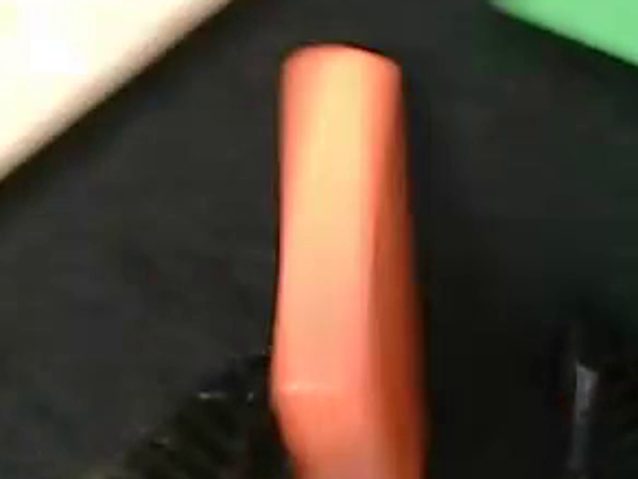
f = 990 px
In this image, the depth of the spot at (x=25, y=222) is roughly 4.4 in.
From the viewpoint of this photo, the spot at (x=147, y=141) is 4.2 in away.
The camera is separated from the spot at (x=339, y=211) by 3.6 in.
